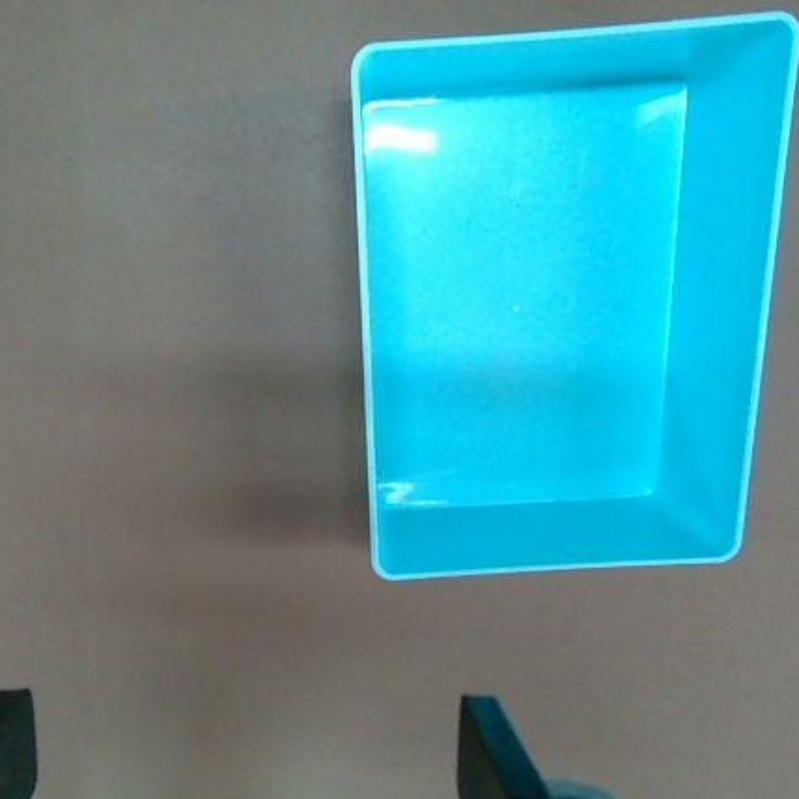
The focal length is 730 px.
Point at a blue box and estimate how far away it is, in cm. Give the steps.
Pixel: (568, 191)
Edge pixels: (363, 305), (769, 287)
Apparent span = √((769 − 363)² + (305 − 287)²) = 406 px
Physical span ≈ 25.3 cm
Depth = focal length × physical span / apparent span = 730 × 25.3 / 406 = 45.5 cm
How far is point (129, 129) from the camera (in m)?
0.49
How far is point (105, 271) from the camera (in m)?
0.52
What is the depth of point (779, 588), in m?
0.58
